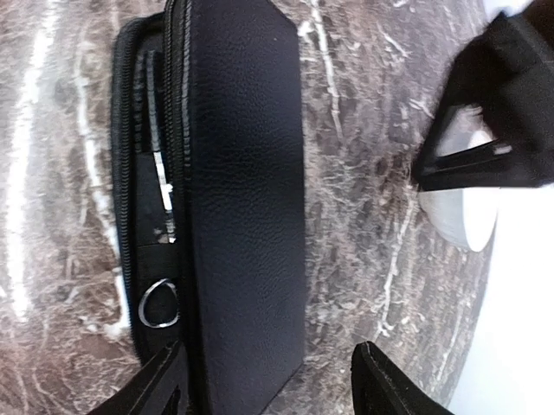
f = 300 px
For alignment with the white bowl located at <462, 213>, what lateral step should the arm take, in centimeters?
16.0 centimeters right, approximately.
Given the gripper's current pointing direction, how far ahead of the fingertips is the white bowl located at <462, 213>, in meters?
Around 0.127 meters forward.
